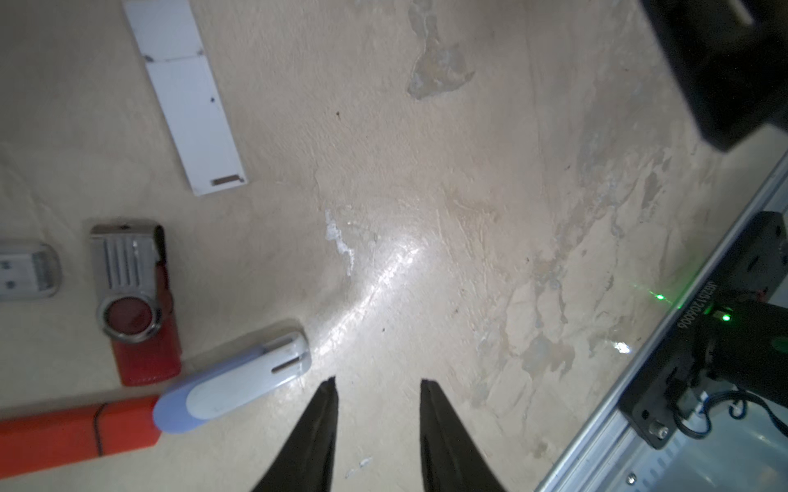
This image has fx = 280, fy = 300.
The lavender usb flash drive is roughly 1.9 centimetres across.
The distance from the camera to the lavender usb flash drive is 11.0 centimetres.
The distance between the lens and the rough beige tabletop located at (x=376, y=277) is 12.9 centimetres.
